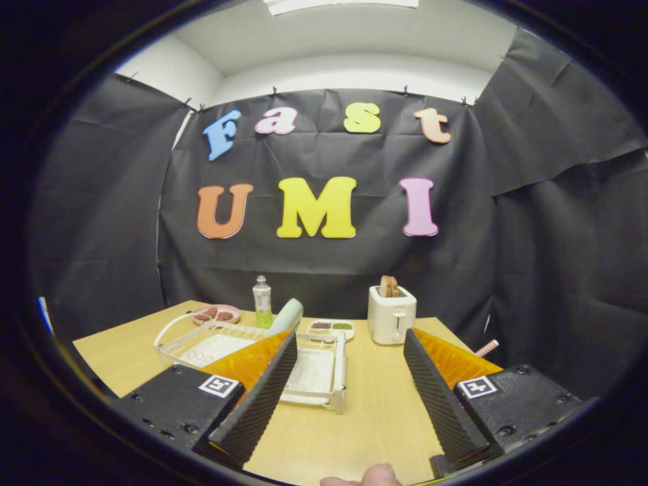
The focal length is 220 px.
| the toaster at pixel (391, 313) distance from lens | 562 mm |
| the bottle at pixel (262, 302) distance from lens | 691 mm |
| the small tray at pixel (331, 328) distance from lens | 704 mm |
